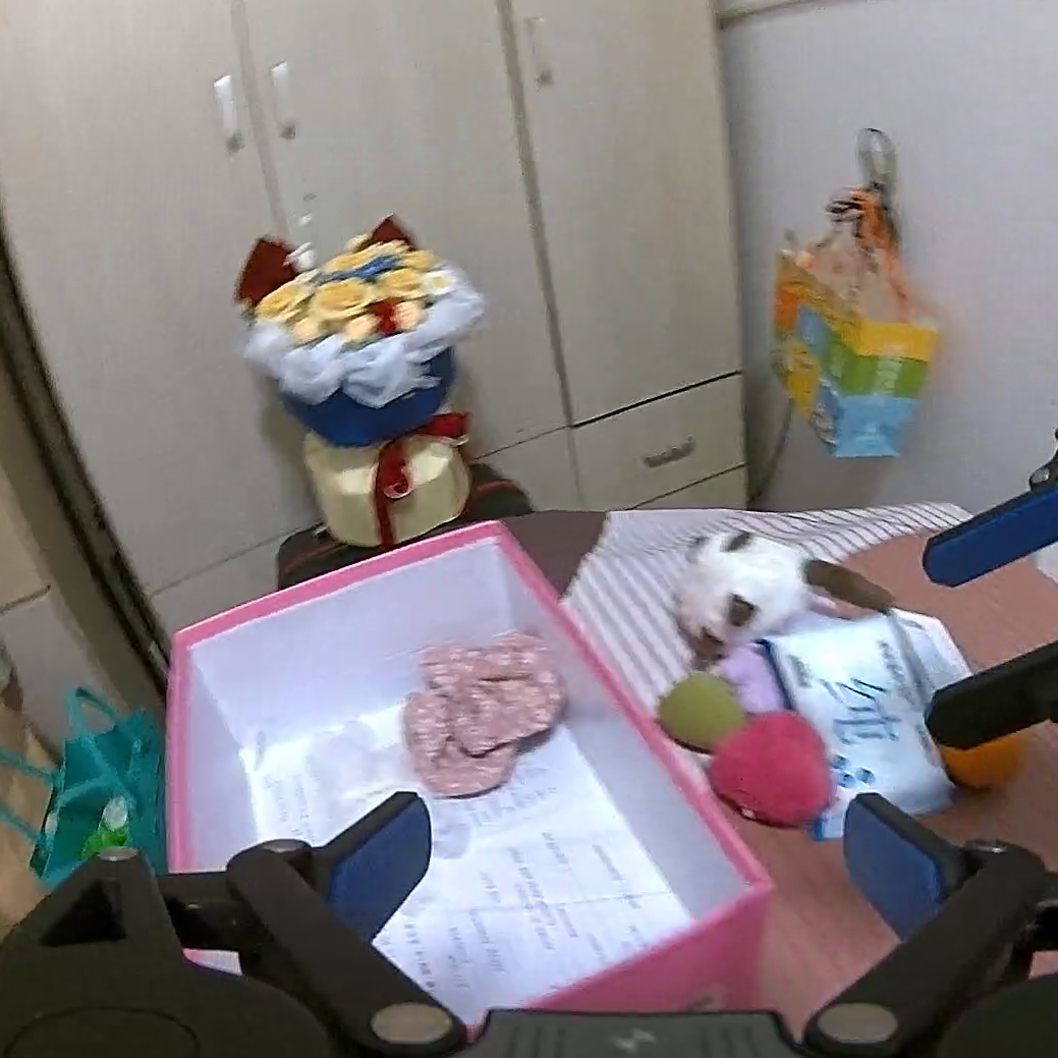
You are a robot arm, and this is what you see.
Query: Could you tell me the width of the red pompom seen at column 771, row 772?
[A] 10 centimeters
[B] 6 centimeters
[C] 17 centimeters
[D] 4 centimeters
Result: B
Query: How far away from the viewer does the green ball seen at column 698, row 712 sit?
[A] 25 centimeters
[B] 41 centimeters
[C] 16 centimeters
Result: B
